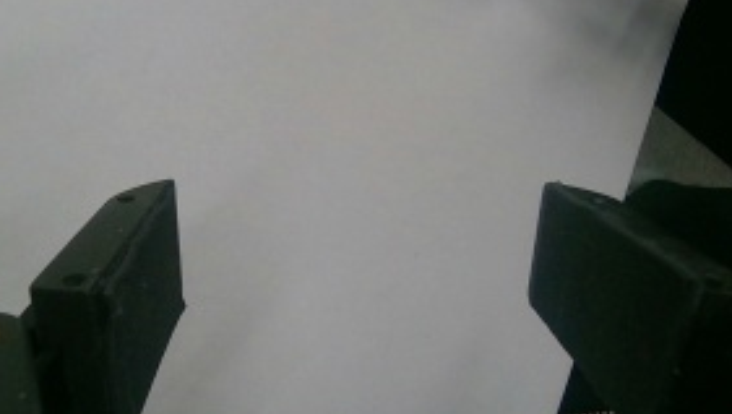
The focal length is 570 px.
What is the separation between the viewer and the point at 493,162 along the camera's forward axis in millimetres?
252

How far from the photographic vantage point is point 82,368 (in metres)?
0.07

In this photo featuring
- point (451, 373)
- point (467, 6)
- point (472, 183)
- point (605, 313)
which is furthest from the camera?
point (467, 6)

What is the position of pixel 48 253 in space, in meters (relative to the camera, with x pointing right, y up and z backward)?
(-0.089, -0.013, -0.149)

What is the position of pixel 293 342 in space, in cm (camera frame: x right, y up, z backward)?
(-2.2, -4.1, -17.0)

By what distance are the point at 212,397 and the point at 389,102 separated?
0.14 meters

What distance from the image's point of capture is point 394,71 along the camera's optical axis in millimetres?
254

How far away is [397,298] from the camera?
0.639 feet

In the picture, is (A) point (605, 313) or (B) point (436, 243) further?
(B) point (436, 243)

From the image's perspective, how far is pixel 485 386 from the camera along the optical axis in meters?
0.19

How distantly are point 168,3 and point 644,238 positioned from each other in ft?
0.64

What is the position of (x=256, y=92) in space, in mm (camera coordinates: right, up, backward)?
(-42, 44, -213)

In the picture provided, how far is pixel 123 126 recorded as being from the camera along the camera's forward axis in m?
0.18

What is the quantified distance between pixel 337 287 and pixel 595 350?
104 mm

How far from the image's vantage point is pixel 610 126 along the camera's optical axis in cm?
30.7

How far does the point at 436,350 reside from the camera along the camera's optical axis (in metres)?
0.19

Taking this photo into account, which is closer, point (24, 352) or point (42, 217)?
point (24, 352)

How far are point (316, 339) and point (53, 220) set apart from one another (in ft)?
0.28

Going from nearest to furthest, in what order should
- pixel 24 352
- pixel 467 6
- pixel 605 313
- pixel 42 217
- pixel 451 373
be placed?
pixel 24 352, pixel 605 313, pixel 42 217, pixel 451 373, pixel 467 6

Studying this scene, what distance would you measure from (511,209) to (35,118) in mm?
182

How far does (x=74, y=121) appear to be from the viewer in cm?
17.3

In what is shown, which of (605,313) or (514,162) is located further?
(514,162)

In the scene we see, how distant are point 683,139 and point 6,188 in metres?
1.49
